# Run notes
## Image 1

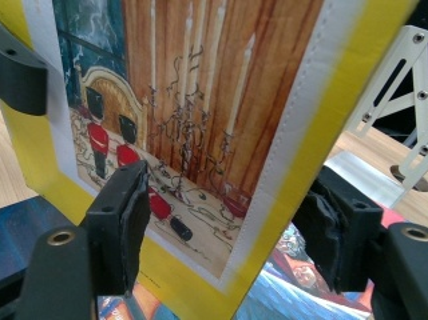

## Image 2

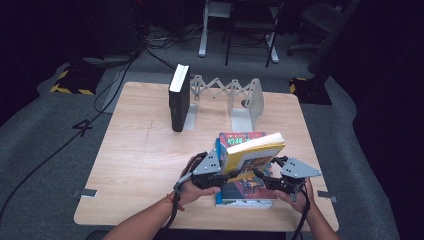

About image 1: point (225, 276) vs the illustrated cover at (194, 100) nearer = illustrated cover at (194, 100)
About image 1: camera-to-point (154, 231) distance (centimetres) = 10.5
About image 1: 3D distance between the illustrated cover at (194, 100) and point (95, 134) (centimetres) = 5.4
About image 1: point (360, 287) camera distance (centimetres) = 7.3
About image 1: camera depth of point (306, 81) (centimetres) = 6.3
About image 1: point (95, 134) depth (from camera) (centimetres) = 11.4
